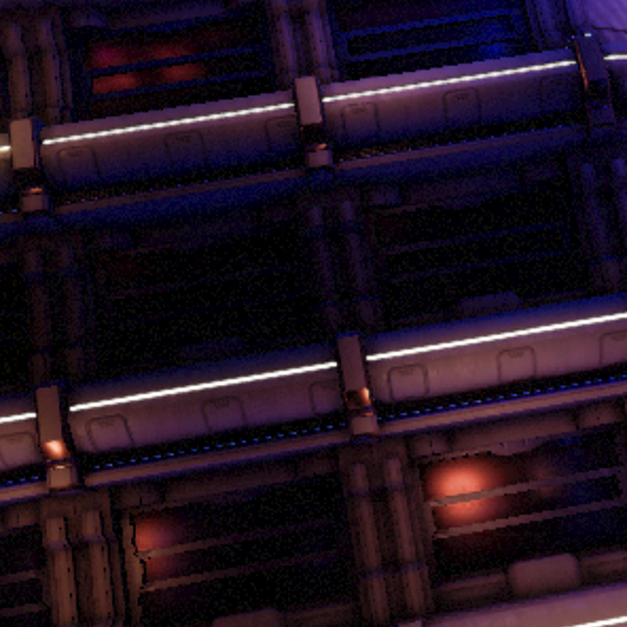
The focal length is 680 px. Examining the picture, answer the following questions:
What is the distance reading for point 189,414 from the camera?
36.2ft

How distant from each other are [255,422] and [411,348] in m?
2.82

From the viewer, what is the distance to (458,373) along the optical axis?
1076cm

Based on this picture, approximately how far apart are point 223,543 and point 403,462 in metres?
3.38

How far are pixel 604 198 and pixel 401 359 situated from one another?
512 centimetres

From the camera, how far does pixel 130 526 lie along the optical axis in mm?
11696

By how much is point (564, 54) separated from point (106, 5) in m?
8.81

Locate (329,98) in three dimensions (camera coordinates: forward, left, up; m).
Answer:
(12.61, -0.38, 3.62)

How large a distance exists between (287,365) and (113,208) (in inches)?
169

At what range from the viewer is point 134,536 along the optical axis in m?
11.7

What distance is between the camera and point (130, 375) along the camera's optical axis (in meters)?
11.6

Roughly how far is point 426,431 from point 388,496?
1284 millimetres

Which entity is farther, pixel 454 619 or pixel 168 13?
pixel 168 13

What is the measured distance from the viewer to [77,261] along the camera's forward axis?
13.0 metres

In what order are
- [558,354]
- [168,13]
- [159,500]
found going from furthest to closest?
[168,13]
[159,500]
[558,354]

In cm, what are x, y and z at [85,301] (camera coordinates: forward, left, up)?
(1291, 394, 8)

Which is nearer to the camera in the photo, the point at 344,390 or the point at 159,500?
the point at 344,390

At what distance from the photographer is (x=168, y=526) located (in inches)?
462

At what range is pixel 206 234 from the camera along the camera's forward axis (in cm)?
1327

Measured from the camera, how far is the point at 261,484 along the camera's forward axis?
1162cm

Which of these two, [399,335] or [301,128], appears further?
[301,128]

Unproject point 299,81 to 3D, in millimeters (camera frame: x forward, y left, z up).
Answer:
(12600, 129, 3870)

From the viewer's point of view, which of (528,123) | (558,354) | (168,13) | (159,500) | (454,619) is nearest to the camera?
(454,619)
